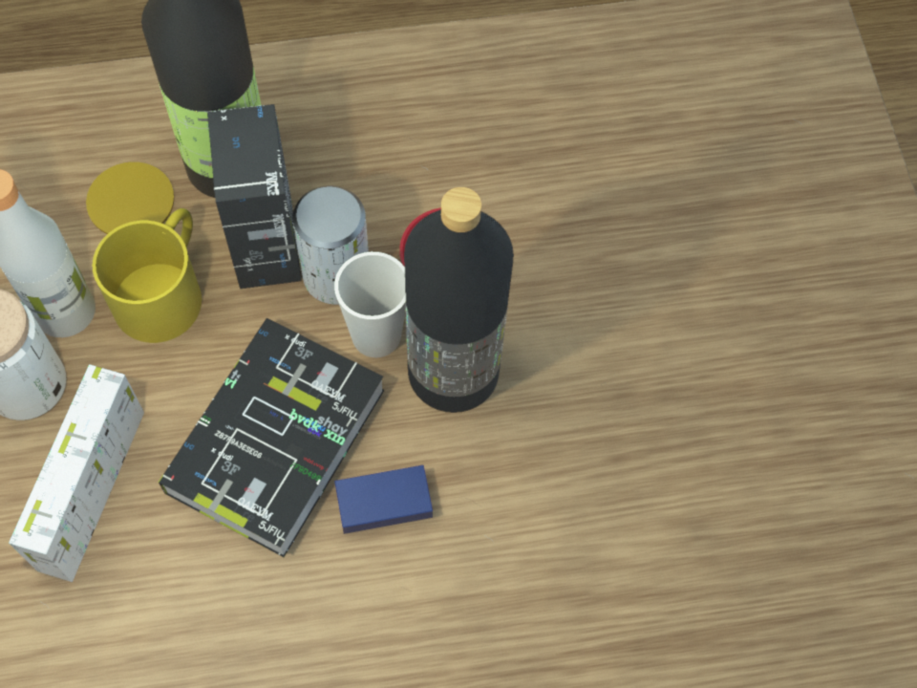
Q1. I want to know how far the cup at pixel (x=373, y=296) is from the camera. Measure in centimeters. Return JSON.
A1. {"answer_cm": 126.8}

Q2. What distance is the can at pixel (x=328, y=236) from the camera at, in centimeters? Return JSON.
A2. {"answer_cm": 119.7}

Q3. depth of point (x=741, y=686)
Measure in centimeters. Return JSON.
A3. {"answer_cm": 115.9}

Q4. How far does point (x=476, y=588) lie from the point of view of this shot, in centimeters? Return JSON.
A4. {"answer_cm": 119.0}

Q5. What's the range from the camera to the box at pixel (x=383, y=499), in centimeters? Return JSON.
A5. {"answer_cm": 120.0}

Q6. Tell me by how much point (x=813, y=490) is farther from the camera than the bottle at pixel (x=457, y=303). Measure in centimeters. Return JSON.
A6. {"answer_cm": 18.7}

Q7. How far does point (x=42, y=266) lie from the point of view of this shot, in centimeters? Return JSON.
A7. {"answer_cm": 116.2}

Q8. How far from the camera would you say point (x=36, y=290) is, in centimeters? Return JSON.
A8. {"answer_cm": 119.3}

